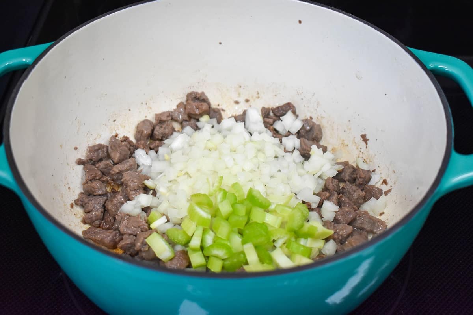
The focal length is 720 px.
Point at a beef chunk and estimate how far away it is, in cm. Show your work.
Pixel: (103, 236)
Opposite edges: (82, 232), (121, 239)
Apparent size = √((121 − 82)² + (239 − 232)²) = 40 px
Physical size ≈ 2.4 cm
Distance from the camera = focal length × physical size / apparent size = 720 × 2.4 / 40 = 43.2 cm
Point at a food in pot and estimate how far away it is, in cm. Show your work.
Pixel: (226, 191)
Opposite edges: (84, 186), (384, 198)
Apparent size = √((384 − 84)² + (198 − 186)²) = 300 px
Physical size ≈ 19.2 cm
Distance from the camera = focal length × physical size / apparent size = 720 × 19.2 / 300 = 46.1 cm
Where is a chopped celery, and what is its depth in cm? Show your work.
Pixel: (160, 247)
Opposite edges: (149, 235), (170, 258)
Apparent size = √((170 − 149)² + (258 − 235)²) = 31 px
Physical size ≈ 1.8 cm
Distance from the camera = focal length × physical size / apparent size = 720 × 1.8 / 31 = 41.8 cm
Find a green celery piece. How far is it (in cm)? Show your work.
Pixel: (218, 250)
Opposite edges: (203, 250), (232, 251)
Apparent size = √((232 − 203)² + (251 − 250)²) = 29 px
Physical size ≈ 1.6 cm
Distance from the camera = focal length × physical size / apparent size = 720 × 1.6 / 29 = 39.7 cm
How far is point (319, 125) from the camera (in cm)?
50.9
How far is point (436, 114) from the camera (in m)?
0.402
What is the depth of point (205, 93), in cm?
52.2
